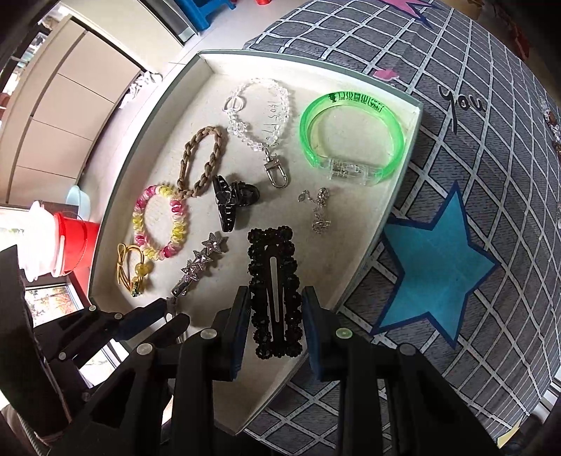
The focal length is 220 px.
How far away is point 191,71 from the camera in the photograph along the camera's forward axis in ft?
0.501

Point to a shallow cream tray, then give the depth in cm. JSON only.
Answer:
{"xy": [353, 245], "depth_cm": 13.8}

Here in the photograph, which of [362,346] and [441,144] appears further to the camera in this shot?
[441,144]

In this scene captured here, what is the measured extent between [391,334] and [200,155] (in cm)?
21.0

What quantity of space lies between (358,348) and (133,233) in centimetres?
21.6

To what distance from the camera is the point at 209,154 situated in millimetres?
164

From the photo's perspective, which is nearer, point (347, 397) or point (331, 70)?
point (347, 397)

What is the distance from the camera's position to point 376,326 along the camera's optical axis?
137 mm

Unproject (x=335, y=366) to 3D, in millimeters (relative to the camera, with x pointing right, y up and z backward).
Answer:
(22, -46, -66)

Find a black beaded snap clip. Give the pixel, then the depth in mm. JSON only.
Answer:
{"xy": [275, 277], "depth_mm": 123}

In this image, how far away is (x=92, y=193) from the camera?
3.305ft

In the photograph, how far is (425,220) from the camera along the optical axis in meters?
0.129

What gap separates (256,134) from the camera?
0.156m

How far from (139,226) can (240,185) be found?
0.117 meters

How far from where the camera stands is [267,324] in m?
0.116

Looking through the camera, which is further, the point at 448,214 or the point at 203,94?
the point at 203,94

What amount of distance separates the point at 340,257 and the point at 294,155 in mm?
79

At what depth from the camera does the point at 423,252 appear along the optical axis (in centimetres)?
13.0

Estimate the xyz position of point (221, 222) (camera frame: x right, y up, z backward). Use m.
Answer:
(-0.037, 0.012, -0.147)
